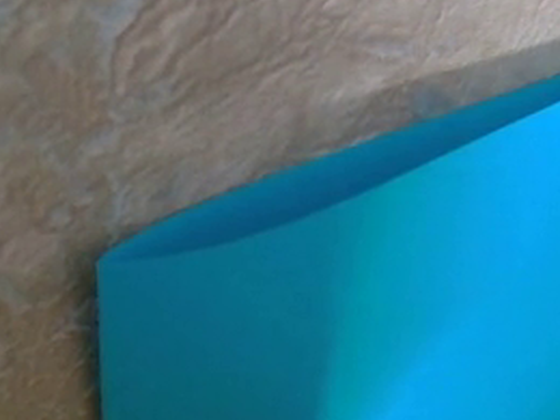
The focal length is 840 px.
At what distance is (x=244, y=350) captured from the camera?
3.08 inches

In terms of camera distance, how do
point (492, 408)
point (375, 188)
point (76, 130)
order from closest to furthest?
1. point (76, 130)
2. point (375, 188)
3. point (492, 408)

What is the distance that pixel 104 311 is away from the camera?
0.065 m

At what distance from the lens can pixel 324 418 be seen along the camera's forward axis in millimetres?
93

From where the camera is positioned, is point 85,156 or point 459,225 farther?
point 459,225

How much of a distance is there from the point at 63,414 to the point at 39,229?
0.059 feet

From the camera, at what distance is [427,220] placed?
3.43 inches

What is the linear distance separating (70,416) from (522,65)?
5.8 centimetres

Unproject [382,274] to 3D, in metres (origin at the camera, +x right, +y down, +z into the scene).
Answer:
(0.011, 0.007, 0.086)

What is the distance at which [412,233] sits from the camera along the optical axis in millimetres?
86

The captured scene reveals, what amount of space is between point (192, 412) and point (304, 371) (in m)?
0.014

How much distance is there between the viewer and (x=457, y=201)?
8.9cm

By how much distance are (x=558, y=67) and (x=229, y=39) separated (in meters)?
0.048

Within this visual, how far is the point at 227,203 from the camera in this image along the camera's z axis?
0.229ft

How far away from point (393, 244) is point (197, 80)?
31 millimetres

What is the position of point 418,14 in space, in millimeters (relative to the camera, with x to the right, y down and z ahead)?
(13, -18, 75)

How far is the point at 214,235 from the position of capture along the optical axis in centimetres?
6.9

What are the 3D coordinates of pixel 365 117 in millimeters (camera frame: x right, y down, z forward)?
(8, -8, 76)

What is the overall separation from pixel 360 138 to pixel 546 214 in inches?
1.44

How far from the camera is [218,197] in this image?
6.9 cm

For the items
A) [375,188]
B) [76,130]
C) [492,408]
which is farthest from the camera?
[492,408]

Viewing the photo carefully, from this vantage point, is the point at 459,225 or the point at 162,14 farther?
the point at 459,225

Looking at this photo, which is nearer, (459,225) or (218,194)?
(218,194)
